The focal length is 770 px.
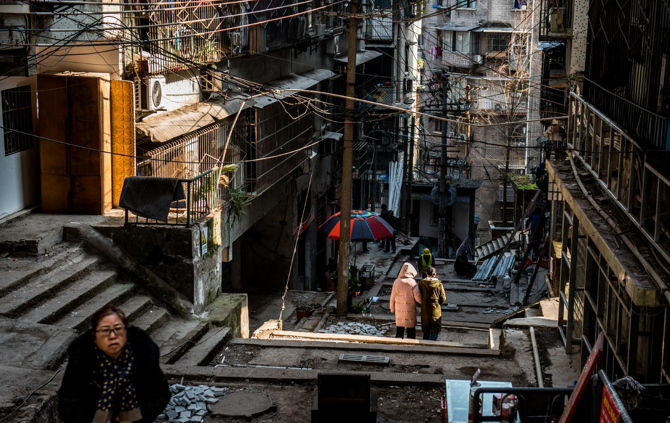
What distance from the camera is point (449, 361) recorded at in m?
11.4

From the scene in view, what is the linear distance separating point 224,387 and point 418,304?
553 cm

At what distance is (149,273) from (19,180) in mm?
3263

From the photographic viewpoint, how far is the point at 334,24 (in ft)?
97.9

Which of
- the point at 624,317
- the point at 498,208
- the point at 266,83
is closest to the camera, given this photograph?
the point at 624,317

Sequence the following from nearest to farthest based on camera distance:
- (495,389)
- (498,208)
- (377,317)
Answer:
(495,389)
(377,317)
(498,208)

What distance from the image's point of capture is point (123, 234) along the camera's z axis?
1302 cm

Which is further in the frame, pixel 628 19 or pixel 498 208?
pixel 498 208

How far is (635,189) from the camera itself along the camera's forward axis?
870 cm

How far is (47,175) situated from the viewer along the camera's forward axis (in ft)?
46.8

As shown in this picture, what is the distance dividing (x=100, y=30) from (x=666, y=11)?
8.08 metres

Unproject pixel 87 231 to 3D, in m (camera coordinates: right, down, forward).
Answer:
(-4.18, 0.34, 13.06)

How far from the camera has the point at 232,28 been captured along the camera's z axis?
14.4 metres

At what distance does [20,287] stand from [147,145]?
455cm

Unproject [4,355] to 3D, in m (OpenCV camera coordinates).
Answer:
(-3.81, 1.66, 8.92)

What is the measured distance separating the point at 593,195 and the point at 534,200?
1788 cm

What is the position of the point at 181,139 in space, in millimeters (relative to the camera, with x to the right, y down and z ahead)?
(-3179, -1493, 15919)

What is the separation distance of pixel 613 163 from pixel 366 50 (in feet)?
88.5

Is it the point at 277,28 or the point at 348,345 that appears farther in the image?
the point at 277,28

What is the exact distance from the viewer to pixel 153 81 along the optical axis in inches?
581

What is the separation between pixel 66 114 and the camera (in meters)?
13.9

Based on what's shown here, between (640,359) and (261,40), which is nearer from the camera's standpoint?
(640,359)

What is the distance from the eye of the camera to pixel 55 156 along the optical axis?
14197 mm
